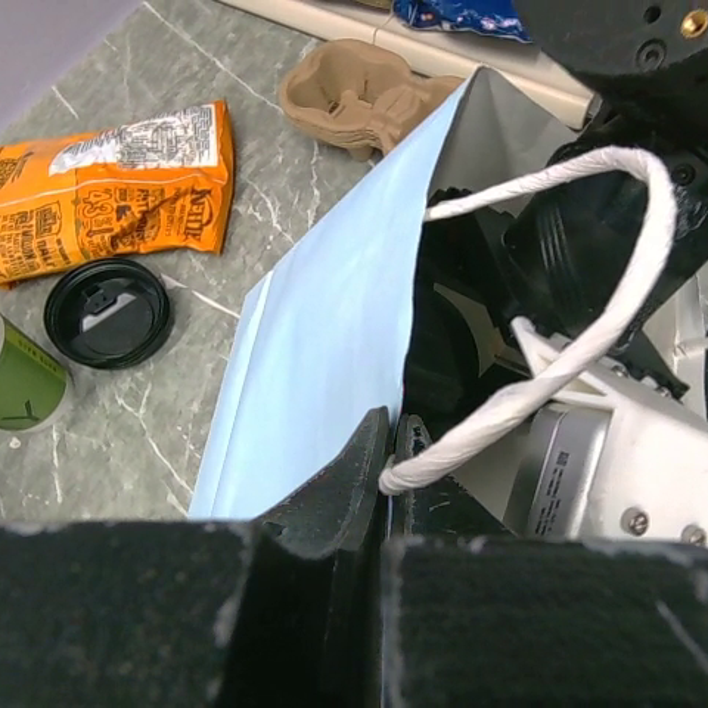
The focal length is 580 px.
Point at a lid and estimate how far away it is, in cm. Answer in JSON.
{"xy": [106, 316], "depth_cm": 47.1}
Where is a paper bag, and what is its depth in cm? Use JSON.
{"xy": [323, 335], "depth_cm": 19.2}
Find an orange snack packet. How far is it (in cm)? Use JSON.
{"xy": [42, 207], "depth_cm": 49.6}
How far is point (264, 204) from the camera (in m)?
0.534
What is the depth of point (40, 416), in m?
0.443
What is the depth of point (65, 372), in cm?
46.7
